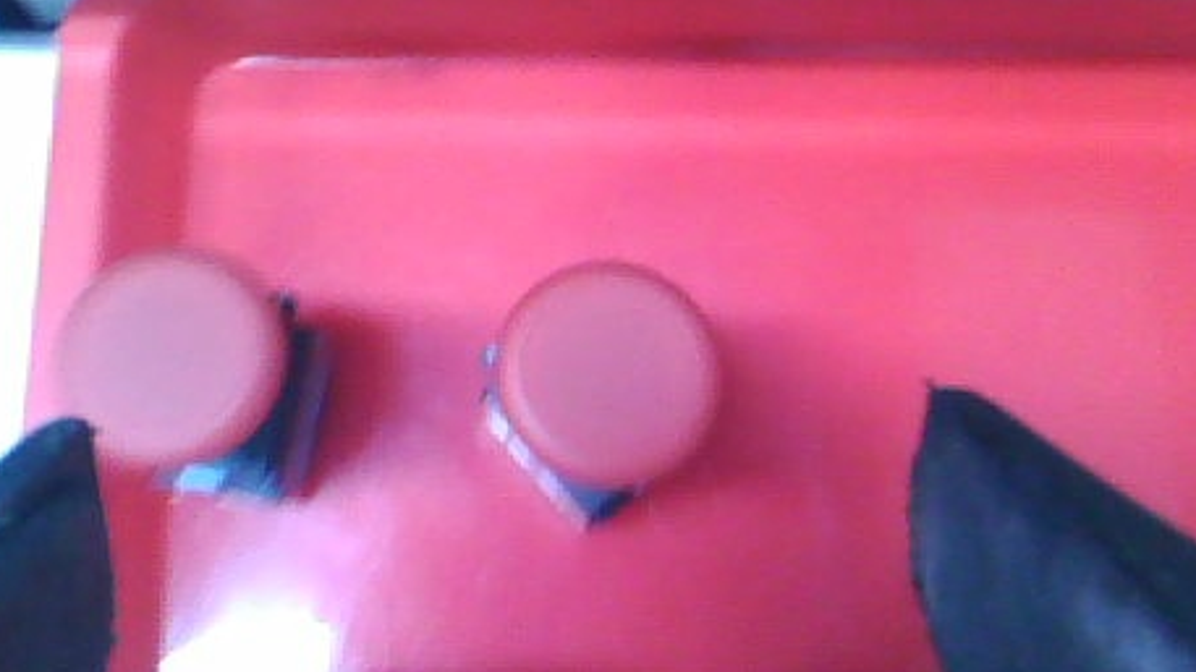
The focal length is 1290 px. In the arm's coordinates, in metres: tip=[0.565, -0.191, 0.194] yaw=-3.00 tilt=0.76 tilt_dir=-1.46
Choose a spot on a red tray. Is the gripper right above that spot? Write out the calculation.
Red tray: pixel (1063, 207)
Going straight down, the gripper lands at: (509, 614)
Offset right in the picture ≈ 0.130 m
Offset up in the picture ≈ 0.088 m
Picture right, in the arm's axes = (cos(yaw), sin(yaw)) = (cos(-3.00), sin(-3.00)) = (-0.990, -0.141)
Picture up, in the arm's axes = (-sin(yaw), cos(yaw)) = (0.141, -0.990)
Move = offset right · picture right + offset up · picture up = 0.130 · (-0.990, -0.141) + 0.088 · (0.141, -0.990) = (-0.116, -0.105) m
New position = tip + move = (0.565, -0.191) + (-0.116, -0.105) = (0.449, -0.296) m
Length of the move = √((-0.116)² + (-0.105)²) = 0.156 m
Lined up (within 0.02 m)? 0.156 ≥ 0.02, so no
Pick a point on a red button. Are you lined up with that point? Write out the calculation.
Red button: pixel (174, 341)
Going straight down, the gripper lands at: (509, 614)
Offset right in the picture ≈ -0.056 m
Offset up in the picture ≈ 0.039 m
Picture right, in the arm's axes = (cos(yaw), sin(yaw)) = (cos(-3.00), sin(-3.00)) = (-0.990, -0.141)
Picture up, in the arm's axes = (-sin(yaw), cos(yaw)) = (0.141, -0.990)
Move = offset right · picture right + offset up · picture up = -0.056 · (-0.990, -0.141) + 0.039 · (0.141, -0.990) = (0.061, -0.031) m
New position = tip + move = (0.565, -0.191) + (0.061, -0.031) = (0.626, -0.222) m
Length of the move = √(0.061² + (-0.031)²) = 0.068 m
Lined up (within 0.02 m)? 0.068 ≥ 0.02, so no
